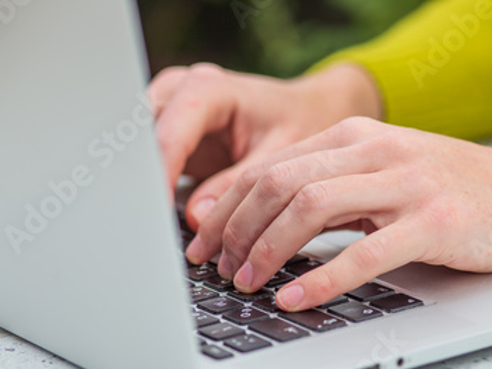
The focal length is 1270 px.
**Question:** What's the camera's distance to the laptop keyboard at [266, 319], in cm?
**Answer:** Approx. 52 cm

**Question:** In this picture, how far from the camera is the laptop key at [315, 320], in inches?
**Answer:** Approx. 20 in

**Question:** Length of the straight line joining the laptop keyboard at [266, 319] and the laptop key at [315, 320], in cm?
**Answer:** Approx. 2 cm

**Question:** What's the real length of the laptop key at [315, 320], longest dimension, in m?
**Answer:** Approx. 0.03 m

